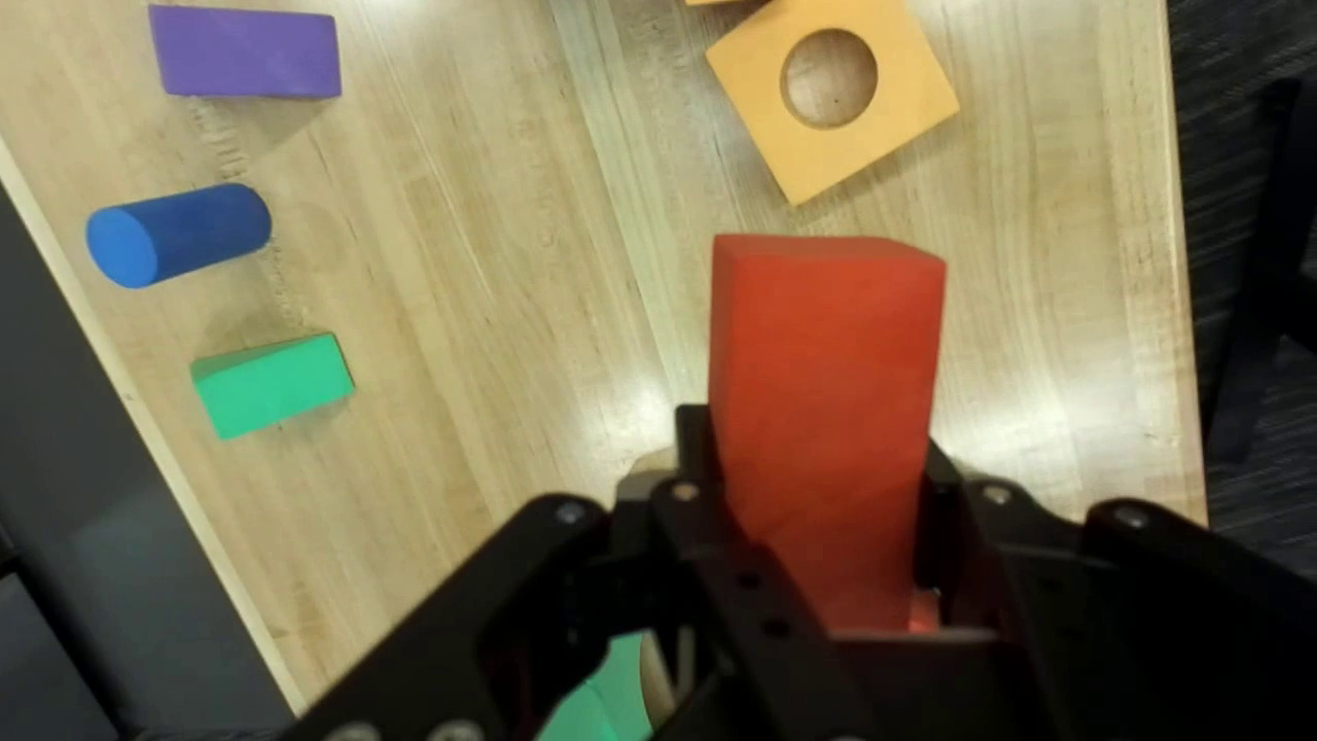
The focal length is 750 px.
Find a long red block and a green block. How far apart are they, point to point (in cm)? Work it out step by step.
Long red block: pixel (825, 300), depth ≈ 12.7 cm
Green block: pixel (268, 382), depth ≈ 41.6 cm
Difference across the image ≈ 24.4 cm
Depth difference = 41.6 − 12.7 = 28.9 cm
Distance = √(difference across the image² + depth difference²) = √(24.4² + 28.9²) = 37.8 cm
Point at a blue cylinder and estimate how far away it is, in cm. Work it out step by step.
Pixel: (157, 238)
Opposite edges: (171, 194), (187, 271)
Span in pixels = √((187 − 171)² + (271 − 194)²) = 79 px
Actual span ≈ 3.9 cm
Distance = focal length × actual span ÷ span in pixels = 750 × 3.9 ÷ 79 = 37.0 cm
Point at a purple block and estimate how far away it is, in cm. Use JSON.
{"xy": [230, 53], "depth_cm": 34.3}
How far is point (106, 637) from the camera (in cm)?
225.0
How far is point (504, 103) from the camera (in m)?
0.356
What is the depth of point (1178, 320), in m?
0.328
